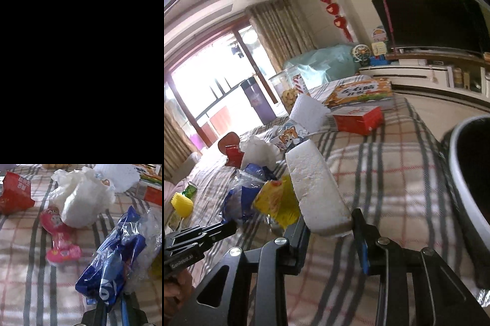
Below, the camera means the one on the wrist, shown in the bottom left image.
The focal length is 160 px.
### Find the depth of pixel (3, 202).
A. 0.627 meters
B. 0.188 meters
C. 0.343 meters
B

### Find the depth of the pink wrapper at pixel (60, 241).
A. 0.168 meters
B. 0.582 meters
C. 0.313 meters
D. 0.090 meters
A

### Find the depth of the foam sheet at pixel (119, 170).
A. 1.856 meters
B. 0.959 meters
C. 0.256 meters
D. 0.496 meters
C

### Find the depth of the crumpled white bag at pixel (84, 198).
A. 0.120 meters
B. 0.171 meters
B

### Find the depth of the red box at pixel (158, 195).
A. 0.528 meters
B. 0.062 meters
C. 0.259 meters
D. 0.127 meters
C

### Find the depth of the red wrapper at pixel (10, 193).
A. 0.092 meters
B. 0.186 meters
B

